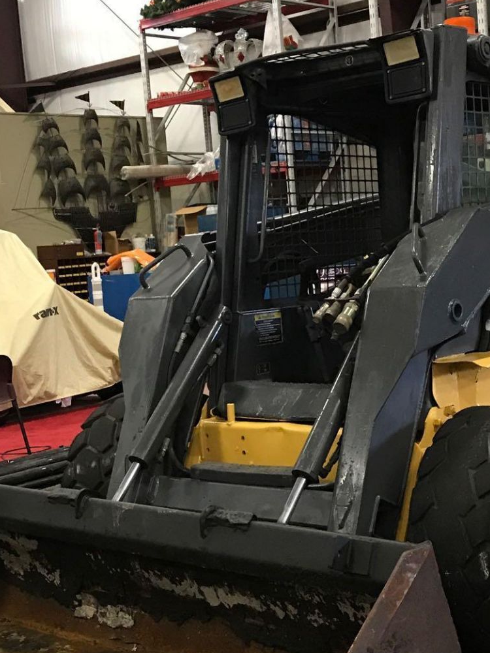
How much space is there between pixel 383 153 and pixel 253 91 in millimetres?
598

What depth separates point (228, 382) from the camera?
416cm

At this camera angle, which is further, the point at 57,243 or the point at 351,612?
the point at 57,243

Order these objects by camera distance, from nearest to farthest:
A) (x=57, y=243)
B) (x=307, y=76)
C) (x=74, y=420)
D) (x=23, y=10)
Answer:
(x=307, y=76)
(x=74, y=420)
(x=57, y=243)
(x=23, y=10)

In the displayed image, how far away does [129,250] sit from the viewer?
42.1 feet

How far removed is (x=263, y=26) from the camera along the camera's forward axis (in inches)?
466

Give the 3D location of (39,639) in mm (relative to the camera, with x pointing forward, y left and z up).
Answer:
(3792, 695, -1060)

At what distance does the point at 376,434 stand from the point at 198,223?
8.11 metres

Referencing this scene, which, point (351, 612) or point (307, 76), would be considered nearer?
point (351, 612)

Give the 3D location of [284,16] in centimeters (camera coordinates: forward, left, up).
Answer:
(1098, -39, 300)

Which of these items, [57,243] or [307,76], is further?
[57,243]

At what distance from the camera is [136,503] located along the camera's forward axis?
3.69m

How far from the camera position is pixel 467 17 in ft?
30.8

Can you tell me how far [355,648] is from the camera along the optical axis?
252 centimetres

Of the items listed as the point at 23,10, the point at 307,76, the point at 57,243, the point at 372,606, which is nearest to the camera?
the point at 372,606

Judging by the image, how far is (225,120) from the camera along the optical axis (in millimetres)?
4305

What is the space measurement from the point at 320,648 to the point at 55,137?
1037cm

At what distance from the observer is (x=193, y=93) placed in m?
11.6

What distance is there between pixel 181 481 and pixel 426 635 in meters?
1.28

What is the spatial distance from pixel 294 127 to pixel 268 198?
0.30 metres

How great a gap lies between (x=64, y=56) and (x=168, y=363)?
459 inches

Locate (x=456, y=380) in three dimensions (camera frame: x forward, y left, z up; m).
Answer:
(3.74, -0.71, -0.18)

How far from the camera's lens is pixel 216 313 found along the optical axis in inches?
165
